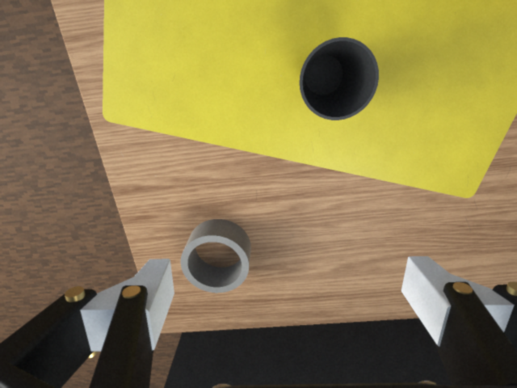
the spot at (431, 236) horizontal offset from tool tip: Right 24.8 cm.
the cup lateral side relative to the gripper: Right.
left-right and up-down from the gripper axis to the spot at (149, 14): Left 13.1 cm, then up 11.9 cm.
